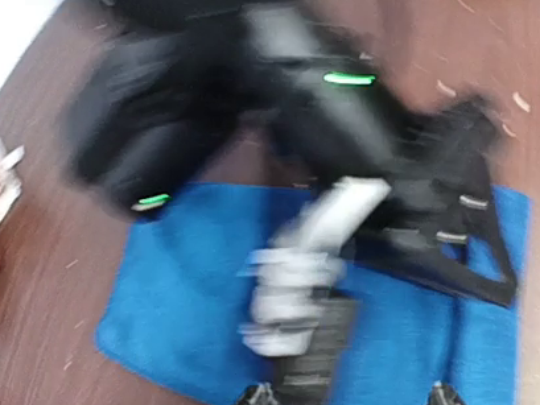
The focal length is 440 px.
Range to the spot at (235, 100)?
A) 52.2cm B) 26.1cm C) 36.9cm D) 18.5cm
D
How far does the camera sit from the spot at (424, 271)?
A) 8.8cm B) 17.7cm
B
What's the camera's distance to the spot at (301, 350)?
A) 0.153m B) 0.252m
A
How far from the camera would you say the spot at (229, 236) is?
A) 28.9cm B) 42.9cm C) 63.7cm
A
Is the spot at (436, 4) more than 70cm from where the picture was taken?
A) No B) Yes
A
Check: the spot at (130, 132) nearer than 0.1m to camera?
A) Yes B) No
B
